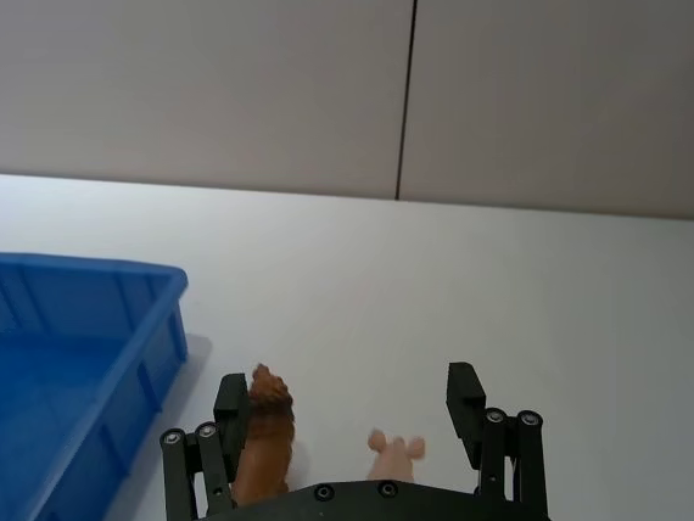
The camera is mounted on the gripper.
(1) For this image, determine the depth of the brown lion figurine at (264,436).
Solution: 25.1 cm
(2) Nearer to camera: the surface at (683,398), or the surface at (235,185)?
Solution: the surface at (683,398)
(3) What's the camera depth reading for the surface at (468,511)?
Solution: 10.5 cm
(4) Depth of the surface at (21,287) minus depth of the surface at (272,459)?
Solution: 10.1 cm
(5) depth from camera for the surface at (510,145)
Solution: 52.9 cm
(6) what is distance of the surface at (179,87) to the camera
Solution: 53.1 cm
